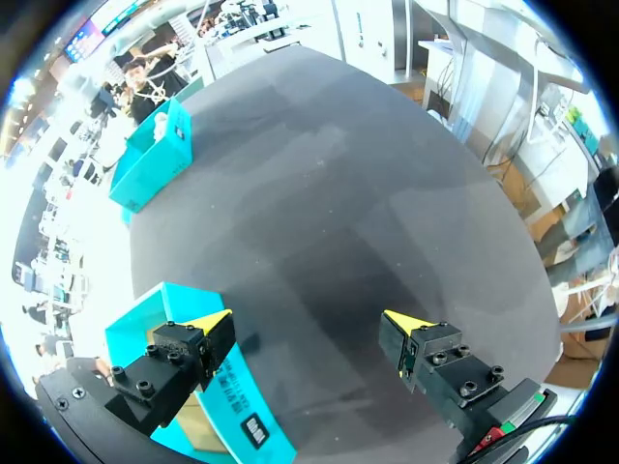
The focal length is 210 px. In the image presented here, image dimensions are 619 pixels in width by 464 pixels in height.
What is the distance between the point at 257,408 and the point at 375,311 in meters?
0.259

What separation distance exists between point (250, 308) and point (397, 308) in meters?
0.251

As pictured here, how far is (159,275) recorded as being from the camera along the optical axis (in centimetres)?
41.5

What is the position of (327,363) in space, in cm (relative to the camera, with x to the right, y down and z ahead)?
(3.1, 20.4, 28.2)

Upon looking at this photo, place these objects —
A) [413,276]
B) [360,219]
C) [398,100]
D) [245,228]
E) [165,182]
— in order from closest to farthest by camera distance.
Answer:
[413,276], [360,219], [245,228], [398,100], [165,182]

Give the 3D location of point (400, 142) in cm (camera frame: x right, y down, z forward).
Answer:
(20.6, -20.9, 38.7)

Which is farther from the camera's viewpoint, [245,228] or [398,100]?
[398,100]

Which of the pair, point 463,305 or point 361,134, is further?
point 361,134

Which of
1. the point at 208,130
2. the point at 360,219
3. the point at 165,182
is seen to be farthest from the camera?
the point at 208,130

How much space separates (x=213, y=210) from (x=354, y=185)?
1.030ft

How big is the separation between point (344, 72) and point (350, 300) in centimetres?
70.2

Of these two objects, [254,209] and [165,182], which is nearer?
[254,209]

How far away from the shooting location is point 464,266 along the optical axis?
28.0cm

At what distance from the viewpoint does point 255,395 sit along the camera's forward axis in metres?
0.265

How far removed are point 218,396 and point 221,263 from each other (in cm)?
25.5

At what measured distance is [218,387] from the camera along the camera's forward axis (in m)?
0.209

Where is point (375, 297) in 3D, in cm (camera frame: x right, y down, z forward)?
(10.7, 9.6, 30.3)

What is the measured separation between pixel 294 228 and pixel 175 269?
0.305 meters

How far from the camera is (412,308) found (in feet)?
0.926

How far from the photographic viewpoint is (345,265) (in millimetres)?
330

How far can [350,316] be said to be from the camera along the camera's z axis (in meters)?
0.301

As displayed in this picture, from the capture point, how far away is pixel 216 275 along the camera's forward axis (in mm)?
376

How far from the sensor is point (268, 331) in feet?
1.050
